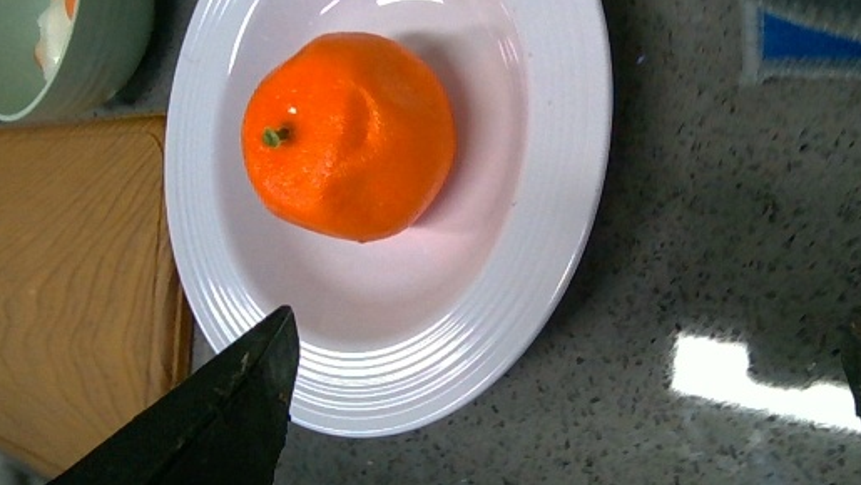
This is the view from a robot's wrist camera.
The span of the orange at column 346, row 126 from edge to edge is 7.1cm.
